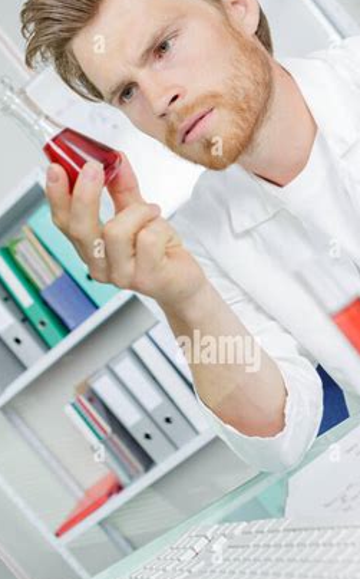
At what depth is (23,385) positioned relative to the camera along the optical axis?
2.48 meters

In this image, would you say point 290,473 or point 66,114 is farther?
point 66,114

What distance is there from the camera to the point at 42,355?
2.47 meters

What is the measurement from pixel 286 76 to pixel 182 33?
19cm

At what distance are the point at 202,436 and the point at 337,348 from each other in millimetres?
1038

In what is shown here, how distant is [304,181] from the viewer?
1336 millimetres

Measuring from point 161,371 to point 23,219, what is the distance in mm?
617

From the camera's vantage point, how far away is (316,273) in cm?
137

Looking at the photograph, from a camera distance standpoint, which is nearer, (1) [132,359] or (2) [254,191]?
(2) [254,191]

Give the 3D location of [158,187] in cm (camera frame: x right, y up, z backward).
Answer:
(-6, 27, -238)

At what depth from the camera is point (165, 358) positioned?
233 centimetres

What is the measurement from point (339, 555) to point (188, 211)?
93cm

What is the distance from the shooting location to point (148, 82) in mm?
1253

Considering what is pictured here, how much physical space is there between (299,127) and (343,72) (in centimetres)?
10

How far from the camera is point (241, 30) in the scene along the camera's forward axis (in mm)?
1388

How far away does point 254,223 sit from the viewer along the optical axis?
1390 mm

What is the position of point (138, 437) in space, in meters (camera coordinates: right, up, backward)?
(-0.11, -0.40, -2.38)

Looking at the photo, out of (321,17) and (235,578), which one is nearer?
(235,578)

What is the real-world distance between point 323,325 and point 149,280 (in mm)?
515

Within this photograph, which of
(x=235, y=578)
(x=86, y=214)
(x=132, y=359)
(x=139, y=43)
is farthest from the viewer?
(x=132, y=359)

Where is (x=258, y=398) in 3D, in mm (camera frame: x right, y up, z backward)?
(101, -139, -1118)

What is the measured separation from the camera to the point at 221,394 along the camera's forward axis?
1.12 m

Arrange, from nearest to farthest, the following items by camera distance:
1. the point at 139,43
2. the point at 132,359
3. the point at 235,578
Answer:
the point at 235,578 → the point at 139,43 → the point at 132,359
